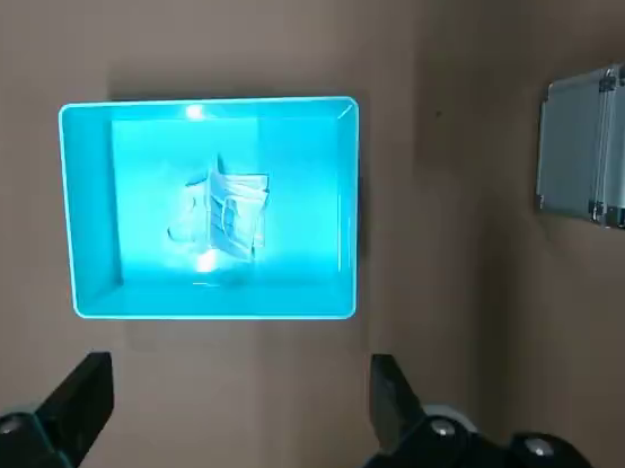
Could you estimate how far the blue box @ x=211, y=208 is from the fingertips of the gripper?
41.6 cm
